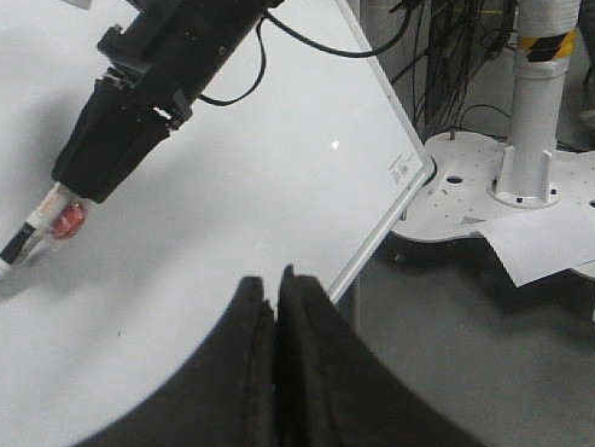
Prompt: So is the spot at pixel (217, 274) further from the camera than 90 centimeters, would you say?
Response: No

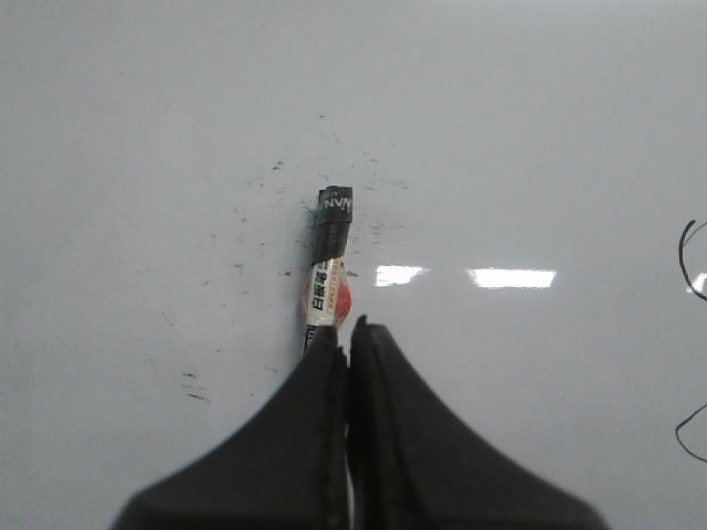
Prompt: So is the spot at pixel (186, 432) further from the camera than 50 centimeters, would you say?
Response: No

